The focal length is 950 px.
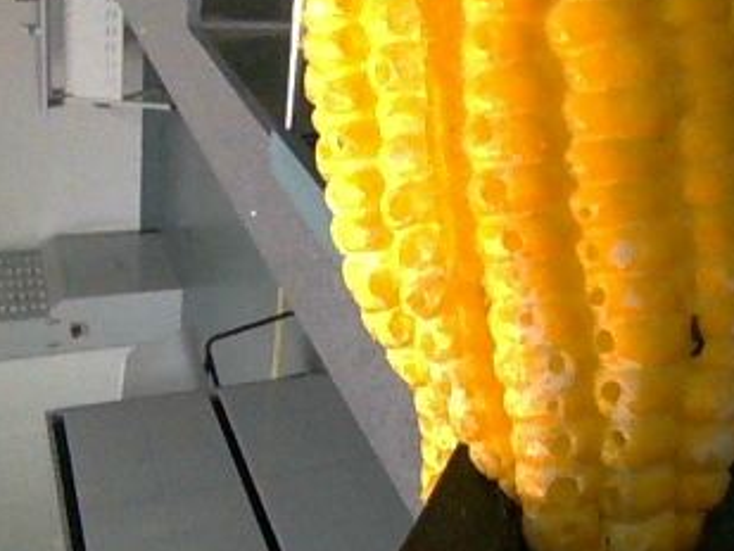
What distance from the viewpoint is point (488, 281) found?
0.079 metres

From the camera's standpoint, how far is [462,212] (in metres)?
0.080

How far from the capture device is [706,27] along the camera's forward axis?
2.94 inches

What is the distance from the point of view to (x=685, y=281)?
0.076 meters

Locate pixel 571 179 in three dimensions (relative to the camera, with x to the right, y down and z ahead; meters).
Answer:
(0.017, -0.008, 0.075)

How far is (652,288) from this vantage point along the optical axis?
7.5 centimetres

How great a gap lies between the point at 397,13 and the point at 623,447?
0.041m

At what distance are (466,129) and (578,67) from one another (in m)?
0.010

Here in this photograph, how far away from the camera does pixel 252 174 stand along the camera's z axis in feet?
2.725

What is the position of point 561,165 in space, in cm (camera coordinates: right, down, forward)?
(1.6, -0.9, 7.5)

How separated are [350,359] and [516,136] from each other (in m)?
0.563

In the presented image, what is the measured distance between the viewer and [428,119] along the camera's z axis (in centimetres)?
8.0

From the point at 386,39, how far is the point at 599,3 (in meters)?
0.019

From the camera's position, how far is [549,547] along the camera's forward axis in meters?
0.078

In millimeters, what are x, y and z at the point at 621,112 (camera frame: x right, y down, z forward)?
(20, -13, 73)

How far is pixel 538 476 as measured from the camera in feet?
0.256
